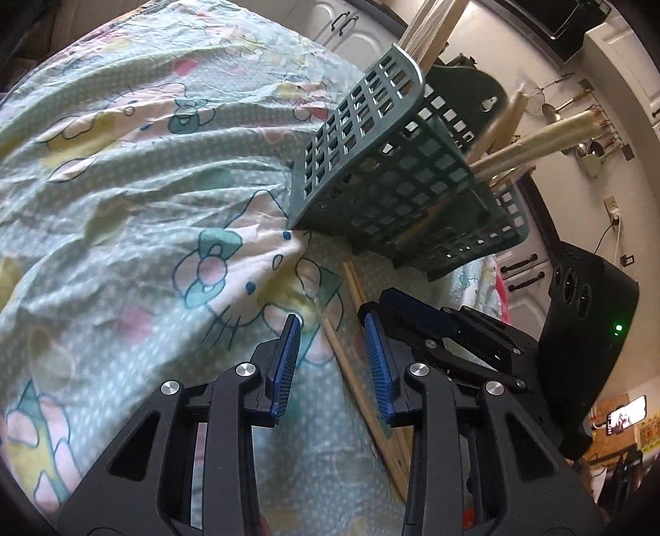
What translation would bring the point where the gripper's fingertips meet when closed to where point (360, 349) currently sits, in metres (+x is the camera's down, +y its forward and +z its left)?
(0.022, 0.028, -0.020)

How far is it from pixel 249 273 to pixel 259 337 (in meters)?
0.032

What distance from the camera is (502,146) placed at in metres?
0.149

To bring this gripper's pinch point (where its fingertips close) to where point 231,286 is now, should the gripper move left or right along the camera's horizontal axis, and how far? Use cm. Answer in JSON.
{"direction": "left", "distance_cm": 4.6}

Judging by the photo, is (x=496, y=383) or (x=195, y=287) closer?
(x=496, y=383)

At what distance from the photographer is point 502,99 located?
13.2 centimetres

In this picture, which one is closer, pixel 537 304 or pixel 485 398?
pixel 485 398

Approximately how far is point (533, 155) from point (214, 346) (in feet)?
0.577

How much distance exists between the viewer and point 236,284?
115mm

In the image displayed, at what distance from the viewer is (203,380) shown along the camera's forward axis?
0.096 m

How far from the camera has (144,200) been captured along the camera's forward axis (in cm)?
10.6

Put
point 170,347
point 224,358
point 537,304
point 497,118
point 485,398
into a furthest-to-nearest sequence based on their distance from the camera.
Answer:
point 537,304 → point 497,118 → point 224,358 → point 170,347 → point 485,398

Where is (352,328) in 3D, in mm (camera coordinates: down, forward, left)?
(43, 161, -15)

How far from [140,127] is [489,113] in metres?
0.252

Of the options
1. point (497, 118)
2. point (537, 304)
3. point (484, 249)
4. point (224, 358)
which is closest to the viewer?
point (224, 358)

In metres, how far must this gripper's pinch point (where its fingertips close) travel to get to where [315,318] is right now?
0.018

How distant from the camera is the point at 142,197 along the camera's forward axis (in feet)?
0.346

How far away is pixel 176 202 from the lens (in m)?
0.118

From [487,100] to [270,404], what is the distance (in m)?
0.227

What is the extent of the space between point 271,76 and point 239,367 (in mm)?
282

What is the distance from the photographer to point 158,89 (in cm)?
12.7

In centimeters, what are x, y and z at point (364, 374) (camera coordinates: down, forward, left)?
(7.2, 15.3, -2.3)

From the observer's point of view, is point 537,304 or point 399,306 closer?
point 399,306

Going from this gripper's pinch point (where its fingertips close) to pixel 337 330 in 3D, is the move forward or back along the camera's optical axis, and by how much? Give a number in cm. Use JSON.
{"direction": "forward", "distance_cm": 2.2}

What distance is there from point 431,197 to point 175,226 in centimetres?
14.4

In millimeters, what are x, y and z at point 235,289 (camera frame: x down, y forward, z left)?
(13, 114, 44)

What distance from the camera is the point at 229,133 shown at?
15.3 cm
